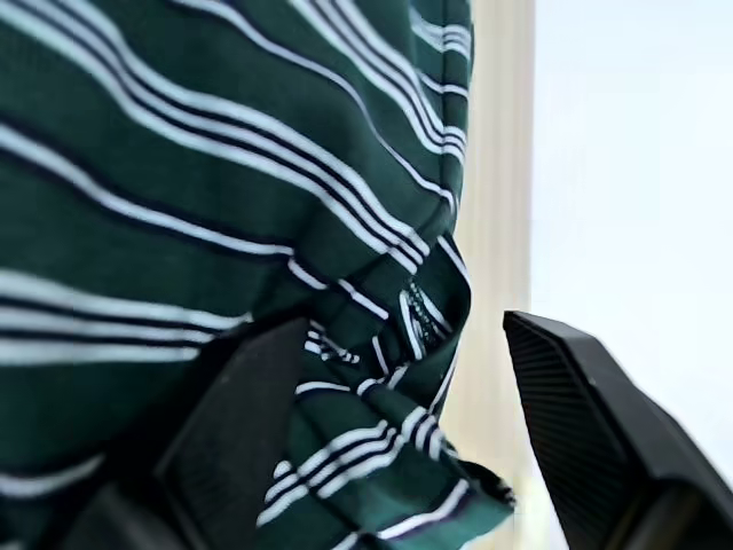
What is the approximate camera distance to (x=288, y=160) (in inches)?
3.40

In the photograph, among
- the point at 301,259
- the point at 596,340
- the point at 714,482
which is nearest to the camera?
the point at 714,482

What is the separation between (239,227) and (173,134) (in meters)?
0.02

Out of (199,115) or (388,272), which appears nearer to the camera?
(199,115)

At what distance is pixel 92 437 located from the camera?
67 millimetres

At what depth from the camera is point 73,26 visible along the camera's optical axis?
0.05 meters

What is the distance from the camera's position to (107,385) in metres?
0.07

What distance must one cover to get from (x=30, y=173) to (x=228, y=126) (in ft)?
0.12

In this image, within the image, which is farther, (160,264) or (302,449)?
(302,449)

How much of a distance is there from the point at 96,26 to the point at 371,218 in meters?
0.07

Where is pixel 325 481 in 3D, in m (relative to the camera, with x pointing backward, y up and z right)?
(-0.107, -0.058, -0.013)

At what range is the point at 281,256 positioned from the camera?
93mm

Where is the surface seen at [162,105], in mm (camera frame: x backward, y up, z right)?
(-68, 37, -40)

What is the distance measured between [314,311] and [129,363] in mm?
47

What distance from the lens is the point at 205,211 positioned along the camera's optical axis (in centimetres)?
7.7

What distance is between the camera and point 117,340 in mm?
68

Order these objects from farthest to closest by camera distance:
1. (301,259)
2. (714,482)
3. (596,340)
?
(301,259)
(596,340)
(714,482)

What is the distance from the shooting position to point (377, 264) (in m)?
0.12

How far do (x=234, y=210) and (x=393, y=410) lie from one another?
0.08m

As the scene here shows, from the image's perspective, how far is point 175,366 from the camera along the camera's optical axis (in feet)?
0.26

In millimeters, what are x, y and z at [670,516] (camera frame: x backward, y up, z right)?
(-49, -32, 44)

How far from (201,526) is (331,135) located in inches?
3.52
